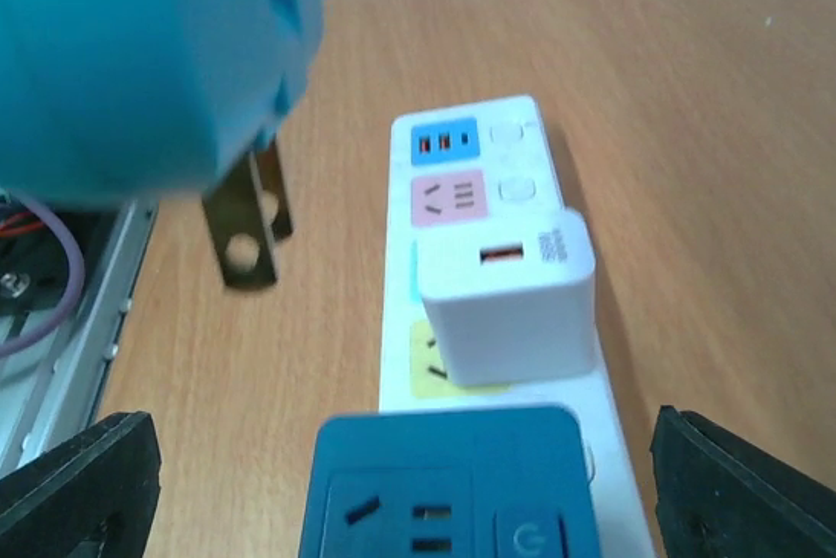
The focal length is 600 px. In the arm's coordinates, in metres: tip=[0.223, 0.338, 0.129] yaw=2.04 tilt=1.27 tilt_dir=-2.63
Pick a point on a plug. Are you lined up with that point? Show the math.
Plug: pixel (450, 508)
Going straight down, the gripper lands at: (430, 525)
Offset right in the image ≈ 0.004 m
Offset up in the image ≈ 0.004 m
Image right, in the arm's axes = (cos(yaw), sin(yaw)) = (cos(2.04), sin(2.04)) = (-0.452, 0.892)
Image up, in the arm's axes = (-sin(yaw), cos(yaw)) = (-0.892, -0.452)
Move = offset right × image right + offset up × image up = 0.004 × (-0.452, 0.892) + 0.004 × (-0.892, -0.452) = (-0.005, 0.002) m
Goal = tip + move = (0.223, 0.338) + (-0.005, 0.002) = (0.218, 0.340) m
Distance to move = √((-0.005)² + 0.002²) = 0.005 m
Lined up (within 0.02 m)? 0.005 < 0.02, so yes
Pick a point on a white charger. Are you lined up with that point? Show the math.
White charger: pixel (506, 283)
Going straight down, the gripper lands at: (430, 525)
Offset right in the image ≈ 0.022 m
Offset up in the image ≈ 0.066 m
Image right, in the arm's axes = (cos(yaw), sin(yaw)) = (cos(2.04), sin(2.04)) = (-0.452, 0.892)
Image up, in the arm's axes = (-sin(yaw), cos(yaw)) = (-0.892, -0.452)
Move = offset right × image right + offset up × image up = 0.022 × (-0.452, 0.892) + 0.066 × (-0.892, -0.452) = (-0.069, -0.010) m
Goal = tip + move = (0.223, 0.338) + (-0.069, -0.010) = (0.154, 0.328) m
Distance to move = √((-0.069)² + (-0.010)²) = 0.070 m
Lined up (within 0.02 m)? 0.070 ≥ 0.02, so no
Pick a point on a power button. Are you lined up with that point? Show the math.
Power button: pixel (531, 549)
Going straight down, the gripper lands at: (430, 525)
Offset right in the image ≈ 0.018 m
Offset up in the image ≈ -0.006 m
Image right, in the arm's axes = (cos(yaw), sin(yaw)) = (cos(2.04), sin(2.04)) = (-0.452, 0.892)
Image up, in the arm's axes = (-sin(yaw), cos(yaw)) = (-0.892, -0.452)
Move = offset right × image right + offset up × image up = 0.018 × (-0.452, 0.892) + (-0.006) × (-0.892, -0.452) = (-0.003, 0.019) m
Goal = tip + move = (0.223, 0.338) + (-0.003, 0.019) = (0.220, 0.357) m
Distance to move = √((-0.003)² + 0.019²) = 0.019 m
Lined up (within 0.02 m)? 0.019 < 0.02, so yes
